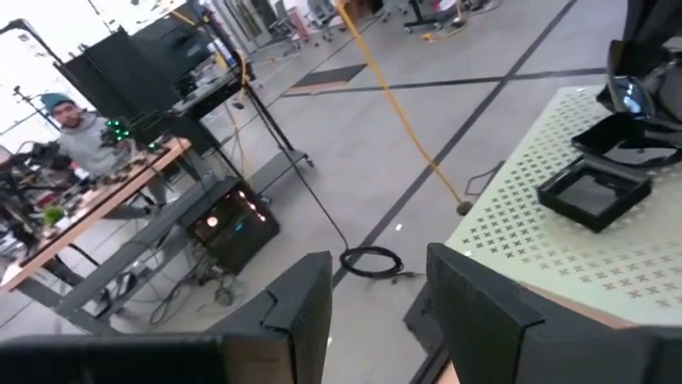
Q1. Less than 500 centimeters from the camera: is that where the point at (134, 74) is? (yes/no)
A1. yes

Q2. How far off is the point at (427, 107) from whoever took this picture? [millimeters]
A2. 2766 millimeters.

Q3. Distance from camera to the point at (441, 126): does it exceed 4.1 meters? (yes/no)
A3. no

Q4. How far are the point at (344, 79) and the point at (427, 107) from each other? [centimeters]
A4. Roughly 180.3 centimeters.

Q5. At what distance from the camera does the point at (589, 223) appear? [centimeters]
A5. The point at (589, 223) sits about 29.5 centimeters away.

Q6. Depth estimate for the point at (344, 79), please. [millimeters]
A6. The point at (344, 79) sits about 4276 millimeters away.

